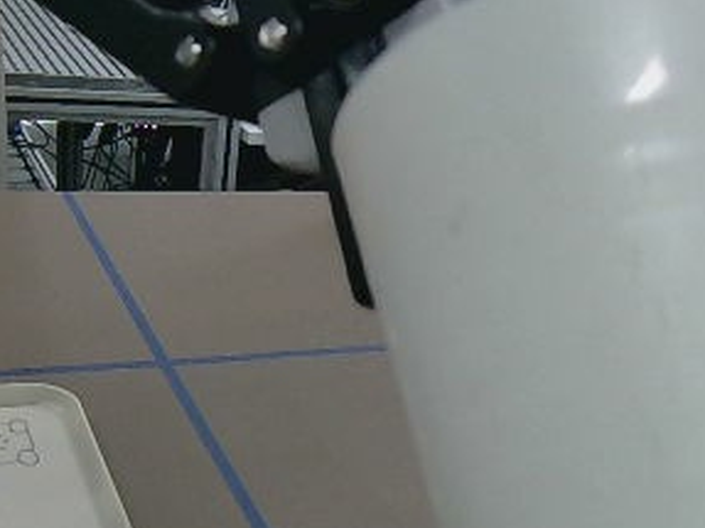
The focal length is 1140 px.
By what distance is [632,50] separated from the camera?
18.5 centimetres

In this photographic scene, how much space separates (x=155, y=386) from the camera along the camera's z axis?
876 millimetres

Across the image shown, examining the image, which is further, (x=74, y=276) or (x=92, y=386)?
(x=74, y=276)

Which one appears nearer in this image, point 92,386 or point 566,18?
point 566,18

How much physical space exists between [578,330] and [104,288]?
0.881m

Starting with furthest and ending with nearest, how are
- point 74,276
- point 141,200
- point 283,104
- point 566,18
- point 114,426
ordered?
point 141,200 > point 74,276 > point 114,426 > point 283,104 > point 566,18

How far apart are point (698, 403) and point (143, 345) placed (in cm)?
78.9

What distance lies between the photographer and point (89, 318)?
972mm

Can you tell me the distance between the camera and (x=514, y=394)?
19.3 centimetres

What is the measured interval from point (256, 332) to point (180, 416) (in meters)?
0.166

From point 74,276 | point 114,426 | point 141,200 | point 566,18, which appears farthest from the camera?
point 141,200

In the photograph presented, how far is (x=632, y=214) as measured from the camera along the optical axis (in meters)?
0.183

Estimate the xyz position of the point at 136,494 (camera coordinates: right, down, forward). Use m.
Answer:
(-0.139, 0.149, 0.735)

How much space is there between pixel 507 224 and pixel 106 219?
1038 mm

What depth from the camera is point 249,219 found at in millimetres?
1250

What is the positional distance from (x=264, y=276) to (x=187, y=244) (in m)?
0.097

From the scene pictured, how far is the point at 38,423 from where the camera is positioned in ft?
2.630

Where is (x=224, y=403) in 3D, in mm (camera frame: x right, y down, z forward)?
(-96, 106, 865)

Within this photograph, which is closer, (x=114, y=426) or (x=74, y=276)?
(x=114, y=426)

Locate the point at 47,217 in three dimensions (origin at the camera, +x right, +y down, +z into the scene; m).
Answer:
(-0.303, -0.044, 1.177)

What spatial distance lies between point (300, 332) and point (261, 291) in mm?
92

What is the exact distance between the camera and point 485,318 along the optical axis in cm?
19.5

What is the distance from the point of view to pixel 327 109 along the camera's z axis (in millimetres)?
241
